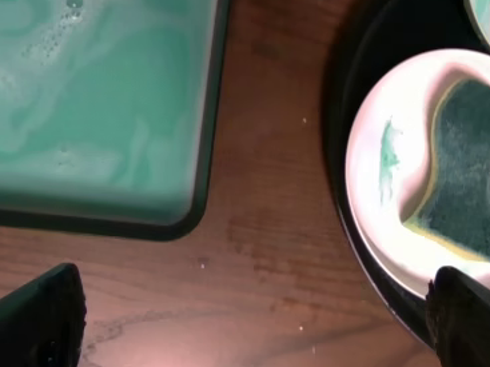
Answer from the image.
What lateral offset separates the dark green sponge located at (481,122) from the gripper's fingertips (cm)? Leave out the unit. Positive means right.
15.6

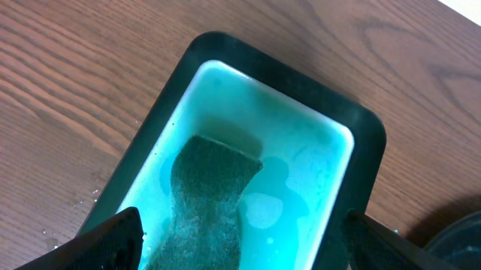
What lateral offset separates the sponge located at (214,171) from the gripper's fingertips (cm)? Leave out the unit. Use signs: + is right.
-2.1

